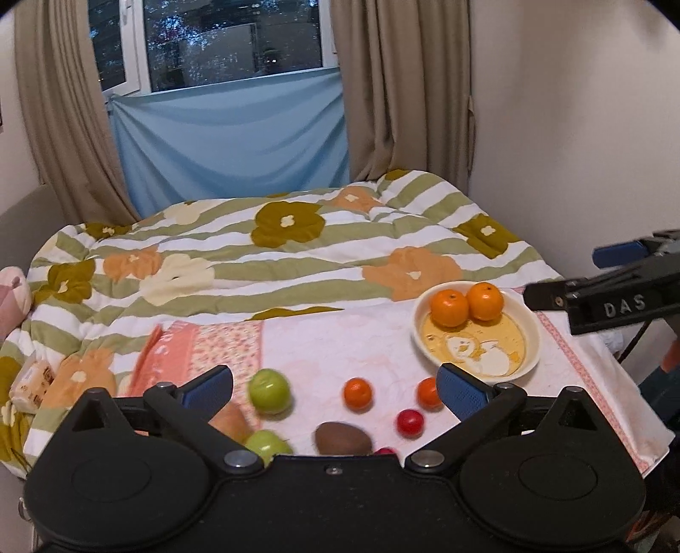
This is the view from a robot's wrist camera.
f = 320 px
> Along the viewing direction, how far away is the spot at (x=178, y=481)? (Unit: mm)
roughly 46mm
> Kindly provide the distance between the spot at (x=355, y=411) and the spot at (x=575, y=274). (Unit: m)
roughly 1.045m
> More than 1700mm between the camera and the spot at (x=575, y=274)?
no
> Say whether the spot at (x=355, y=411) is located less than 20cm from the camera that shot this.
no
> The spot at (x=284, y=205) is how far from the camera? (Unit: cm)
roughly 111.1cm
